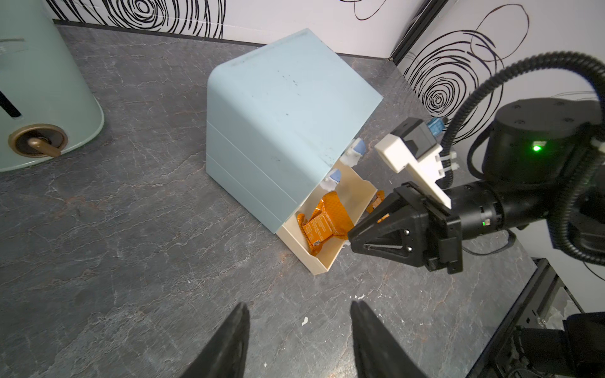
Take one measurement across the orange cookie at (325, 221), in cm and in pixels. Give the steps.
Actual size: about 7.3 cm
Edges: (303, 233), (346, 211)
Size in the image = sqrt((346 - 303)^2 + (233 - 211)^2) = 48 px
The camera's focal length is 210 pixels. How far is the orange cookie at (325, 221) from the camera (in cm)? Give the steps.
Distance from the camera = focal length * actual size / size in the image = 210 * 7.3 / 48 = 31.9 cm
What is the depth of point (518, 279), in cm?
49.1
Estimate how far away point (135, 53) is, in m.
0.355
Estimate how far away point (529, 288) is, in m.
0.491
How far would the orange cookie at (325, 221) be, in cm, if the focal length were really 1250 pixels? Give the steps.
Distance from the camera = focal length * actual size / size in the image = 1250 * 7.3 / 48 = 190.1 cm
